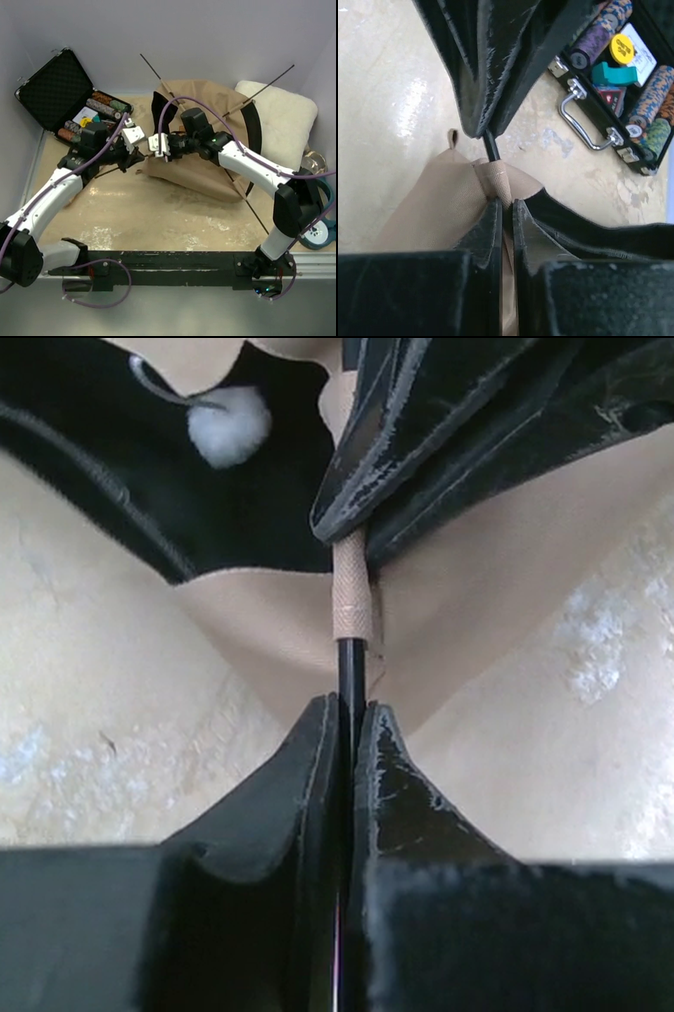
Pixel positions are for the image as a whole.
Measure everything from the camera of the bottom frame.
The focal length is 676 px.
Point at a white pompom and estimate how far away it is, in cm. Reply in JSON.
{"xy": [229, 424], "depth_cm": 28.3}
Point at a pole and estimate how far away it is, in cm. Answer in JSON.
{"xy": [346, 672], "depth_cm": 14.0}
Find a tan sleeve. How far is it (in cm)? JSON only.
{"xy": [353, 589], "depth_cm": 14.0}
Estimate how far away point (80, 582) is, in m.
0.353
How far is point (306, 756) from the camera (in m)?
0.109
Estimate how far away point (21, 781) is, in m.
0.328
